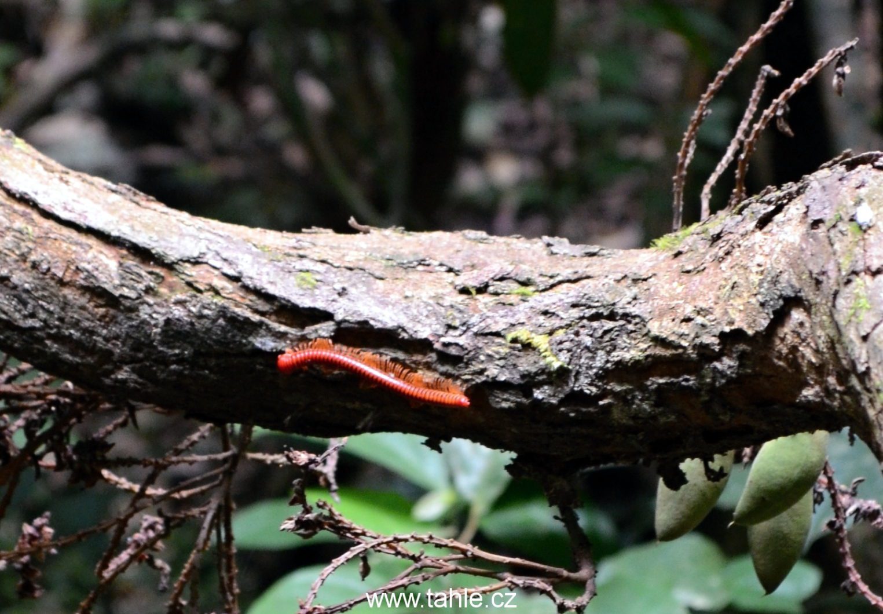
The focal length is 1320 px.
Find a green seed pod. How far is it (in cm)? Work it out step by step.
Pixel: (780, 541)
Opposite edges: (760, 583), (810, 489)
Apparent size = sqrt((810 - 760)^2 + (583 - 489)^2) = 106 px
Real size ≈ 3.6 cm
Distance = focal length * real size / apparent size = 1320 * 3.6 / 106 = 44.8 cm
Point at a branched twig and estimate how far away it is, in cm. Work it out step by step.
Pixel: (777, 110)
Opposite edges: (729, 203), (854, 38)
Apparent size = sqrt((854 - 729)^2 + (203 - 38)^2) = 207 px
Real size ≈ 7.0 cm
Distance = focal length * real size / apparent size = 1320 * 7.0 / 207 = 44.6 cm
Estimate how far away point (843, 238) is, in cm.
36.9
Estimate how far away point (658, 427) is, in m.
0.41
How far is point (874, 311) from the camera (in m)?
0.35
